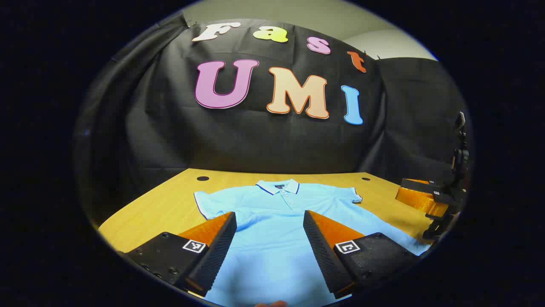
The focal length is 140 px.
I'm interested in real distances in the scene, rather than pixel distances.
The straight-line distance between pixel 191,91 and pixel 222,90 is 0.188 m.
Seen from the camera, pixel 382,169 lies further off than pixel 170,150 by about 0.144 m.
Pixel 191,91 has a depth from the camera of 0.563 m.
Pixel 272,137 lies at roughly 0.662 m from the camera.
